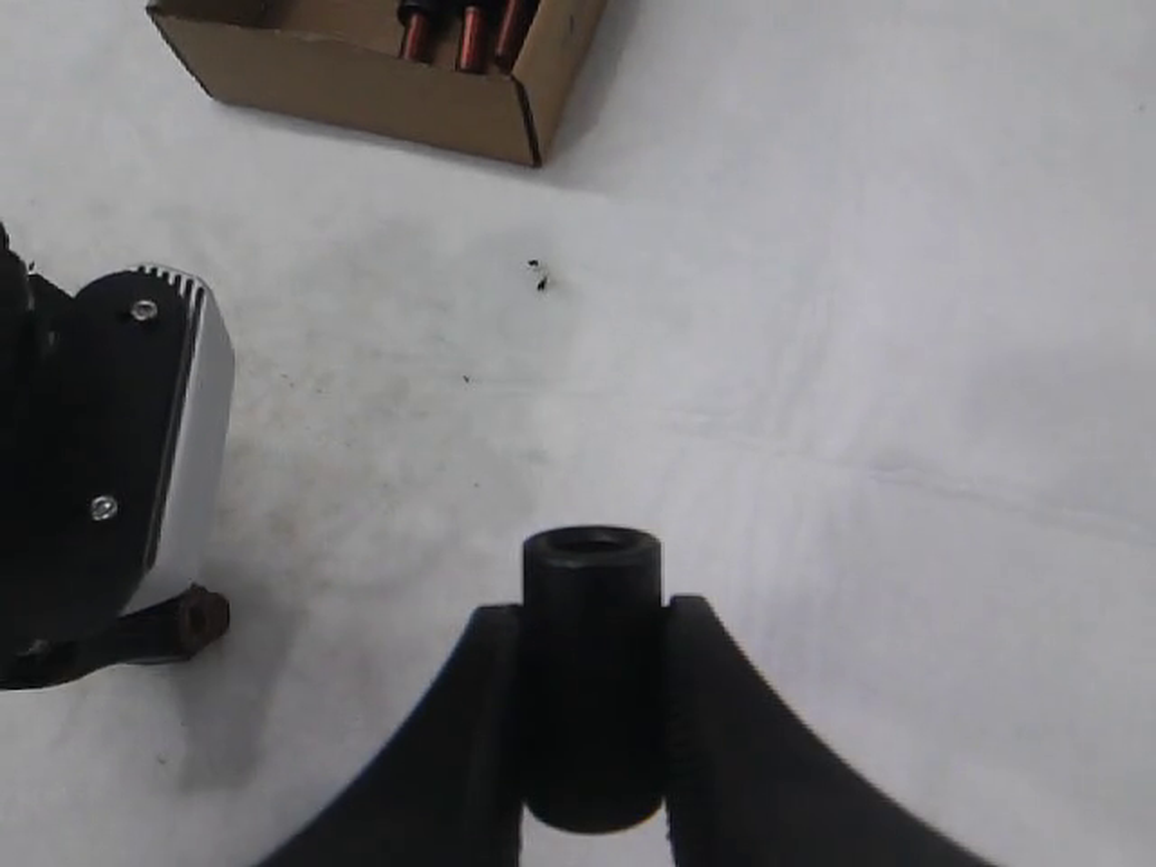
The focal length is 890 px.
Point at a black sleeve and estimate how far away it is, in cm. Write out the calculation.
Position in the image: (591, 667)
Edge pixels: (590, 833), (593, 526)
Span in the image = √((593 - 590)² + (833 - 526)²) = 307 px
Real span ≈ 3.6 cm
Depth = focal length · real span / span in the image = 890 · 3.6 / 307 = 10.4 cm
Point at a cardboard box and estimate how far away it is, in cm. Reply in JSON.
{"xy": [387, 80], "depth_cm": 30.8}
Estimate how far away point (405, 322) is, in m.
0.315
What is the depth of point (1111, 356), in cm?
28.6
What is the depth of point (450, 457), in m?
0.298
